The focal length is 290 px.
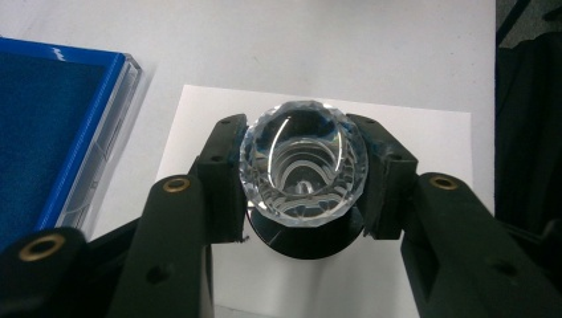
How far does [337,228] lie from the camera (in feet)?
0.344

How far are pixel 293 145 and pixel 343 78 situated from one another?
67 mm

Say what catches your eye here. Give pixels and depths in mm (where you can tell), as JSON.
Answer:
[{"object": "blue case", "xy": [45, 133], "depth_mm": 139}, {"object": "clear faceted crystal", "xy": [304, 162]}, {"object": "white paper sheet", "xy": [424, 133], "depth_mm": 137}]

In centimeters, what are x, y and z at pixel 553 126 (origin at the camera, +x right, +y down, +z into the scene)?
(17.6, -2.1, 18.4)

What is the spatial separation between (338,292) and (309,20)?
14.2 centimetres

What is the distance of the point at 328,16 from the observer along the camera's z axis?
0.164 meters

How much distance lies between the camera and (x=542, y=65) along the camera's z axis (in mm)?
214

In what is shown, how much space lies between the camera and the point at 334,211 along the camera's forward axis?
91mm

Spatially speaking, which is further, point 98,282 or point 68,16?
point 68,16

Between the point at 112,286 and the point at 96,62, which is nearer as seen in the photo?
the point at 112,286

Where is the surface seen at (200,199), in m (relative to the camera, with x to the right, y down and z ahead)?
(-0.020, 0.010, 0.073)

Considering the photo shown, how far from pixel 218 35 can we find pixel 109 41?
67 mm

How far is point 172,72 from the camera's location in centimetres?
16.1

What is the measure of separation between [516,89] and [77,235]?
0.909 ft

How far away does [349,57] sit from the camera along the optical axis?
15.4cm

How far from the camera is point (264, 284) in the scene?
0.123 metres

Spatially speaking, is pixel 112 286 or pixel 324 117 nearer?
pixel 112 286

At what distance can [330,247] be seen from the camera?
4.13 inches
